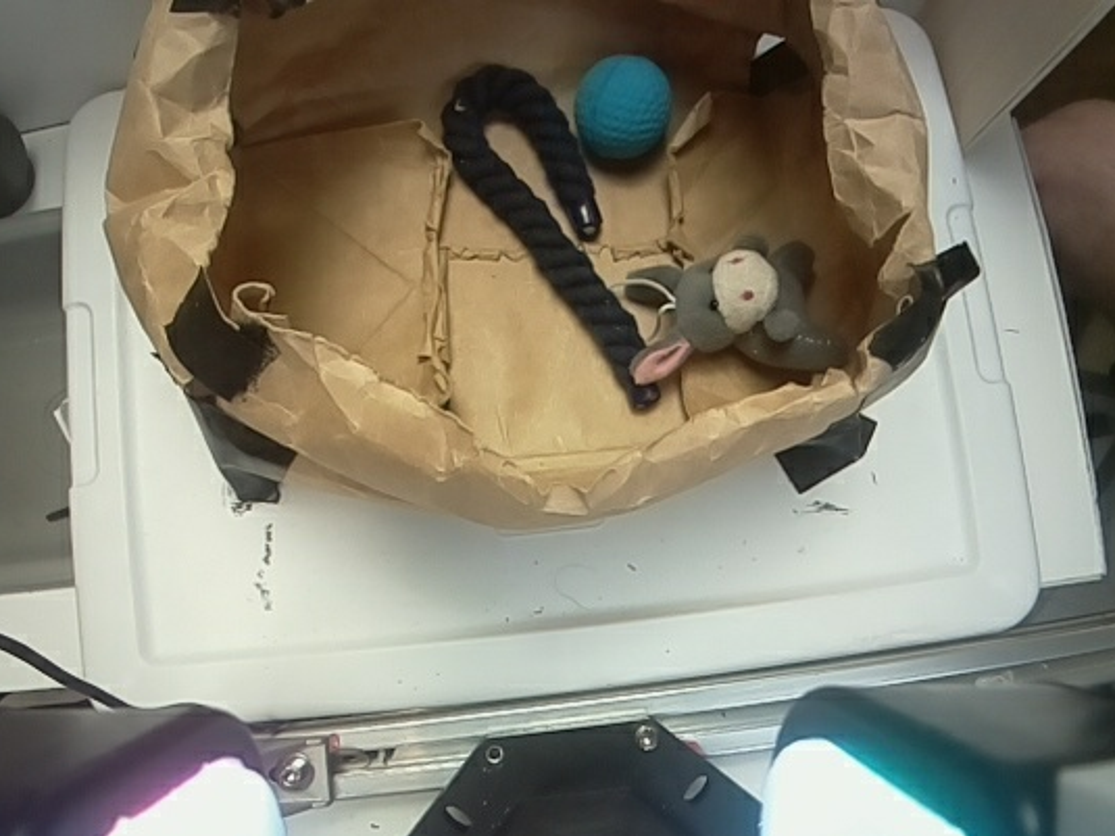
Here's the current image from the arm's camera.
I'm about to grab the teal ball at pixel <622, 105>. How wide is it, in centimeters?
Approximately 3.8 cm.
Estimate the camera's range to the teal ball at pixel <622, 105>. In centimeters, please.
The depth is 27.1 cm.
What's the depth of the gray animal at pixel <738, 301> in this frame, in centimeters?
That's 25.2 cm.
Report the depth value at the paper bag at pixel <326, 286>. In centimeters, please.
About 29.3 cm from the camera.
